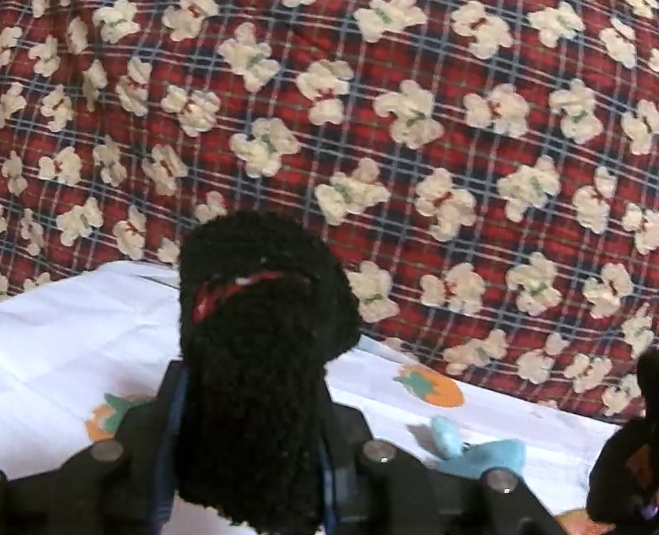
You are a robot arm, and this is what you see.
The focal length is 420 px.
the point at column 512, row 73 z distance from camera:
0.39 m.
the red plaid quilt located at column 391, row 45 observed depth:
0.40 m.
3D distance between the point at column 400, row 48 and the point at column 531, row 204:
0.22 m.
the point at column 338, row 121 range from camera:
0.43 m.
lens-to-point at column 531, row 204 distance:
0.42 m.
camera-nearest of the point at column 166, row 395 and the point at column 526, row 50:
The point at column 166, row 395.
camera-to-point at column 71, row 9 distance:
0.43 m.
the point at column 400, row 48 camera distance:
0.40 m.
